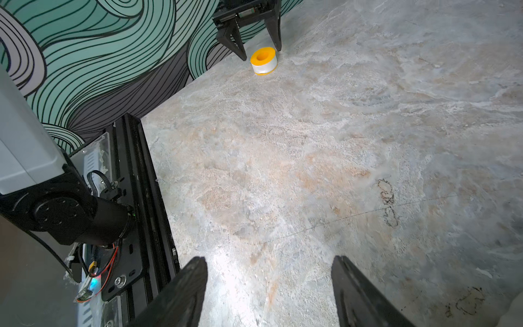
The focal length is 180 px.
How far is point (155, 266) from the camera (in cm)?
27.5
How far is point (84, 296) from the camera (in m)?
0.260
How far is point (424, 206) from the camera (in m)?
0.214
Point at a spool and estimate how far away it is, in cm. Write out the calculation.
Position in the image: (264, 61)
Endpoints: (261, 48), (266, 74)
Apparent span = √((266 - 261)² + (74 - 48)²) = 26 px
Actual span ≈ 6.1 cm
Distance from the camera = focal length × actual span / apparent span = 180 × 6.1 / 26 = 42.2 cm
